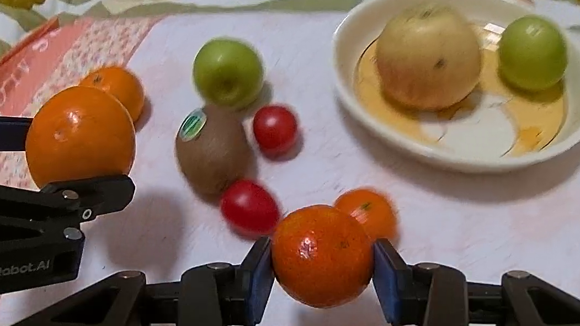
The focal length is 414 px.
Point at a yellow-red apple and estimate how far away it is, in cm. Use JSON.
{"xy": [430, 59], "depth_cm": 24.0}
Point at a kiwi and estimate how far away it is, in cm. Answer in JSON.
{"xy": [209, 150], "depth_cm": 23.5}
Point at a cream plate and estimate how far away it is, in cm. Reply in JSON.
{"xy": [464, 156], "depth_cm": 21.4}
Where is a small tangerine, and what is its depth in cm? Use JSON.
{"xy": [323, 255], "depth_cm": 12.1}
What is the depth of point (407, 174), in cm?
25.3
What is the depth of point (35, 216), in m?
0.123
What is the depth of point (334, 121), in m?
0.287
